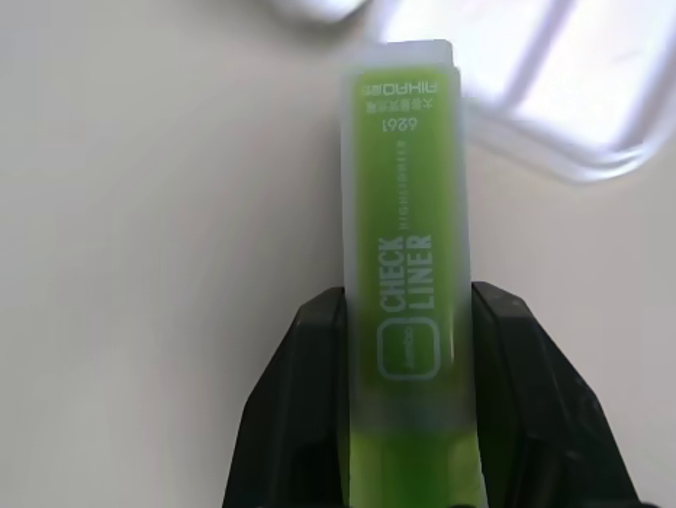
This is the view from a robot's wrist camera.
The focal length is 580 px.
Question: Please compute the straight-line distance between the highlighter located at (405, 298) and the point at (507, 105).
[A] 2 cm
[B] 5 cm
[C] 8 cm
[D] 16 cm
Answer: C

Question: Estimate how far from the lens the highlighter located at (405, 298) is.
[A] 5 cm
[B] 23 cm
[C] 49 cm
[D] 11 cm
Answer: D

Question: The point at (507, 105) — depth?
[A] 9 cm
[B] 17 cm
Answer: B

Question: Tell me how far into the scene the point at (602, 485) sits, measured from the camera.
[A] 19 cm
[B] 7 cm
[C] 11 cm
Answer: B

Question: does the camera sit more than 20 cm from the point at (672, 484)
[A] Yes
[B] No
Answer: B

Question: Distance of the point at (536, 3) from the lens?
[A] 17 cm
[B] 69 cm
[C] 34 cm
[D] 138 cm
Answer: A

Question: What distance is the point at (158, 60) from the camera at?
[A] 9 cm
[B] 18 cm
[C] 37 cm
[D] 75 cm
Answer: B

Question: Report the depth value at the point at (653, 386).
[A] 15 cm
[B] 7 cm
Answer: A

